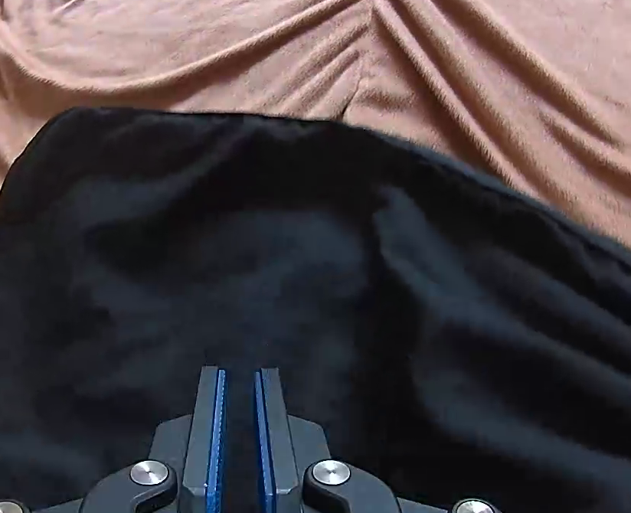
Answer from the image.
Query: How far back from the lens is the spot at pixel (x=36, y=10) in cm? Return JSON.
Result: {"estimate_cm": 29.2}
Query: Could you figure out which of the spot at pixel (x=470, y=405) and the spot at pixel (x=283, y=11) is farther away? Return JSON.
Result: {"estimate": "spot at pixel (x=283, y=11)"}
Query: Compared with the spot at pixel (x=63, y=423), is the spot at pixel (x=142, y=14) farther from the camera? Return JSON.
Result: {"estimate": true}
